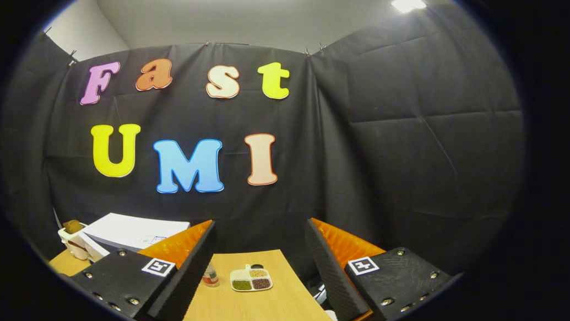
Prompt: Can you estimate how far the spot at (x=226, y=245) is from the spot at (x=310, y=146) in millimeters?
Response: 751 mm.

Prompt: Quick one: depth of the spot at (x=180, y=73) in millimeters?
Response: 717 mm.

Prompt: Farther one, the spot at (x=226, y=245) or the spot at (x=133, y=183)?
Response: The spot at (x=226, y=245).

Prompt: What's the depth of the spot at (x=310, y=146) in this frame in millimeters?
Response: 948 mm.

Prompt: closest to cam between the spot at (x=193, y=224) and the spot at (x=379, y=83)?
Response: The spot at (x=379, y=83).

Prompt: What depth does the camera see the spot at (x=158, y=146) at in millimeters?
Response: 681 mm.

